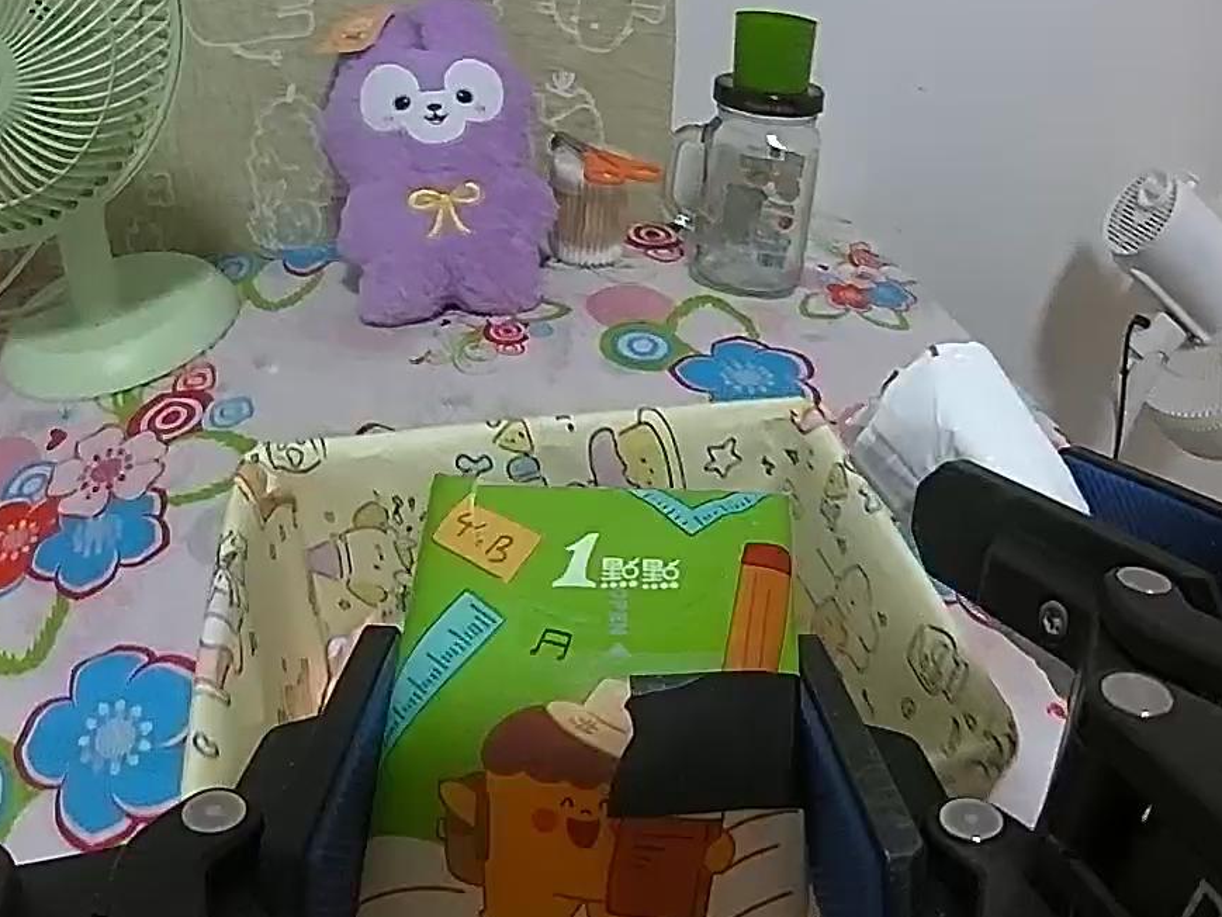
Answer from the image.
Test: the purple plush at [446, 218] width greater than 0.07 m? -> Yes.
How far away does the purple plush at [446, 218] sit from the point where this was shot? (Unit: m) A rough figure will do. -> Around 0.51 m.
